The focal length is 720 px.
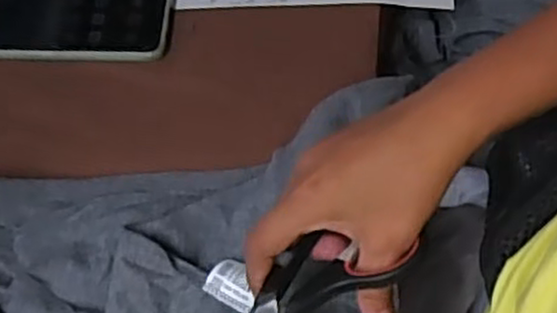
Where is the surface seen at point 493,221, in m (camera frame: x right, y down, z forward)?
(0.112, 0.034, 0.370)

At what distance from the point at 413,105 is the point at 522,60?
5.8 cm

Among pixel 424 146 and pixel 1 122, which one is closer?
pixel 424 146

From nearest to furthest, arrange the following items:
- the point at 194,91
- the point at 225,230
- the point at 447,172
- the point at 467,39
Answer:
the point at 447,172, the point at 225,230, the point at 194,91, the point at 467,39

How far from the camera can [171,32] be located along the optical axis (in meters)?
0.540

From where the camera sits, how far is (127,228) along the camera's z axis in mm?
469

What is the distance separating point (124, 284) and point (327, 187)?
16.8 cm

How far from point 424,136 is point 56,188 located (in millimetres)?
271

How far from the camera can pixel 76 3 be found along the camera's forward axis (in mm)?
561

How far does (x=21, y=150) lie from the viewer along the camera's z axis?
521 mm

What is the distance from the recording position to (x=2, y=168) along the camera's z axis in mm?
520

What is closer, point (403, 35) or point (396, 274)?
point (396, 274)

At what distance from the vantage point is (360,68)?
523 millimetres

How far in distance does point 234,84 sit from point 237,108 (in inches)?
0.78

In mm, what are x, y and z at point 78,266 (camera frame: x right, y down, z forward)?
(-129, 71, 473)

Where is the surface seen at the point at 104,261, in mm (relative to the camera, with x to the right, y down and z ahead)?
(-113, 68, 474)

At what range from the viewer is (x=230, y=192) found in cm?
48.1

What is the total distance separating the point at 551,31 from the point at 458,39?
24.7 centimetres

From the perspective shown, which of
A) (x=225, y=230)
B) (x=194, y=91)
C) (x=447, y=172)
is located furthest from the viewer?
(x=194, y=91)

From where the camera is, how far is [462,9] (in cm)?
60.6

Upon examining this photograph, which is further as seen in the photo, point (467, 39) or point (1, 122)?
point (467, 39)

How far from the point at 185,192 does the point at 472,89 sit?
0.220 metres

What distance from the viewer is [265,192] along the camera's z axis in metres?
0.463
